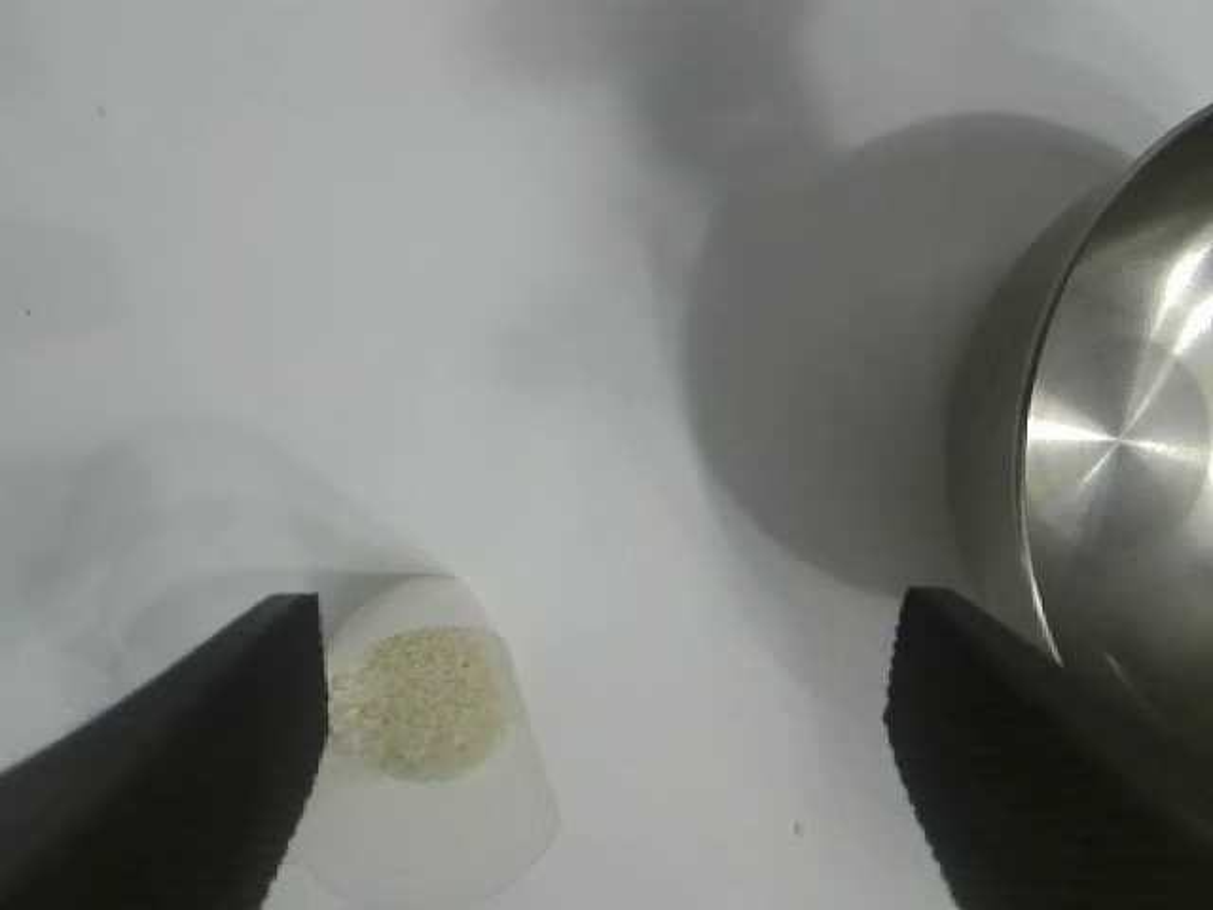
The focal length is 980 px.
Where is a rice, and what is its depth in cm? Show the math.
Location: (417, 698)
Opposite edges: (424, 628), (424, 780)
Apparent size = 780 - 628 = 152 px
Actual size: about 4.8 cm
Distance from the camera = focal length * actual size / apparent size = 980 * 4.8 / 152 = 30.9 cm
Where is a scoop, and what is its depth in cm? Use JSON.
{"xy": [425, 761], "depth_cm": 30.4}
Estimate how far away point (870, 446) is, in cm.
34.8
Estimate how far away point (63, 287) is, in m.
0.287
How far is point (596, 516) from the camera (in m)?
0.327
